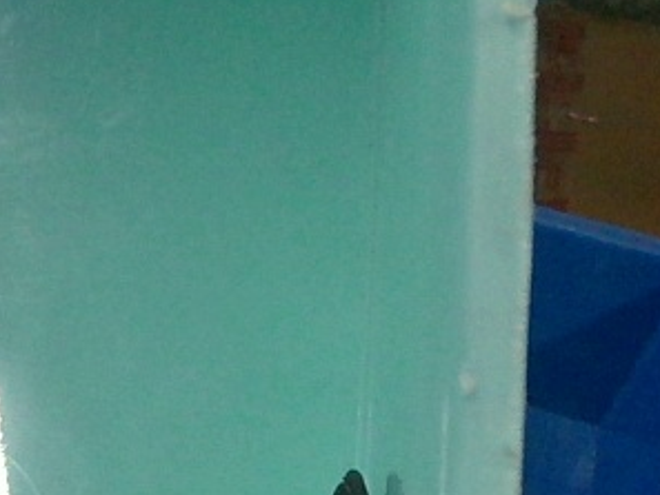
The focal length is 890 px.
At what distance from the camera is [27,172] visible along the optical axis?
15.8cm

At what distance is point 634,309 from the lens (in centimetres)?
55.5

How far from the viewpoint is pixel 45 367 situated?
5.97 inches

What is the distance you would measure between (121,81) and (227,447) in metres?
0.067

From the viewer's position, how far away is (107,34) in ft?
0.526

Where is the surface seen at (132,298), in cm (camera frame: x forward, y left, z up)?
(15.2, 3.4, -0.9)

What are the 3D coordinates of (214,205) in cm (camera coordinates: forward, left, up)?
(15.4, 2.0, 0.7)

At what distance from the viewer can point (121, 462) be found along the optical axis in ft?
0.489

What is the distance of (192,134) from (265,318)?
0.035 metres

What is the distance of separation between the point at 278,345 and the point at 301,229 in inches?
0.78

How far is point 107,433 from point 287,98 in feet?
0.214

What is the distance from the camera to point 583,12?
3.668 feet

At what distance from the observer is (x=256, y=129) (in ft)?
0.506

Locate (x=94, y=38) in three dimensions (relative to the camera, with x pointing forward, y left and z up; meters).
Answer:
(0.161, 0.043, 0.037)

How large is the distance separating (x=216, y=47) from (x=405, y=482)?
0.310 ft

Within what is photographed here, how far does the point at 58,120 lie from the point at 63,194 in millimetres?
14

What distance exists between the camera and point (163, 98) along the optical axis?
0.157 metres

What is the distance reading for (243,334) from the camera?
0.150 m
